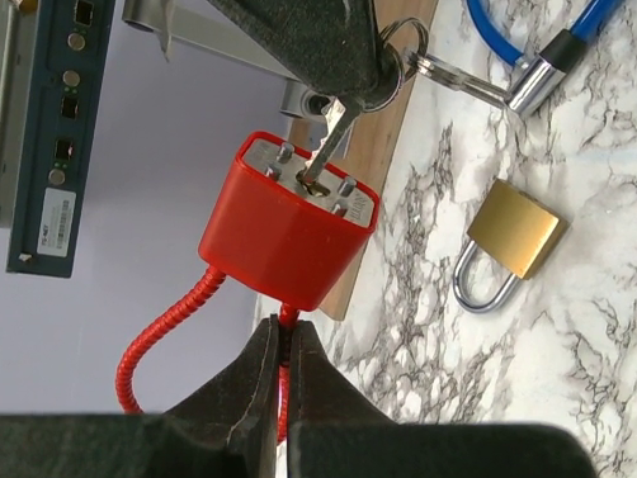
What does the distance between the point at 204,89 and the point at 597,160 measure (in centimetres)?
50.8

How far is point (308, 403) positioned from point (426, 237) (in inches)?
15.56

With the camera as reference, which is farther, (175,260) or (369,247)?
(175,260)

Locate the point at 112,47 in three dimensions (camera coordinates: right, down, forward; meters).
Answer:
(-0.252, -0.234, 0.615)

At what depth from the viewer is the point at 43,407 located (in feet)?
2.012

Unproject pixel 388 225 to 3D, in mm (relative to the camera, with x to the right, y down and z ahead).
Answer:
(72, -14, 513)

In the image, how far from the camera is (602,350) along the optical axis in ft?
1.031

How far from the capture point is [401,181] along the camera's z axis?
0.505 m

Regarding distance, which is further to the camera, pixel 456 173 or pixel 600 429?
pixel 456 173

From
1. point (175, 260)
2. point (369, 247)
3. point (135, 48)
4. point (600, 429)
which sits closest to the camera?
point (600, 429)

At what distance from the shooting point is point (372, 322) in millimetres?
512

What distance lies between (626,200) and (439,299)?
0.168 m

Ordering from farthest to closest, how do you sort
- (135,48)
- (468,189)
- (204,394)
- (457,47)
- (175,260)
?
(175,260) → (135,48) → (457,47) → (468,189) → (204,394)

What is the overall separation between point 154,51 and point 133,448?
69.1 cm

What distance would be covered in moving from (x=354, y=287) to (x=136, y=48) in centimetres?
40.6

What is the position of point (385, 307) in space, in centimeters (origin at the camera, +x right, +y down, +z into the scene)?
(6.7, 6.9, 49.8)

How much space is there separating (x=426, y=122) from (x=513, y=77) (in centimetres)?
9.8

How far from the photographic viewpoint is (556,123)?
368 mm

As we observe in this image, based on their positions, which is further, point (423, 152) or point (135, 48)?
point (135, 48)

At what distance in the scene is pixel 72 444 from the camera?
0.031 m

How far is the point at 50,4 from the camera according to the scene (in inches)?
12.91

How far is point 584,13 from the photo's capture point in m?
0.345

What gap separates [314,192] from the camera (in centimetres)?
10.7
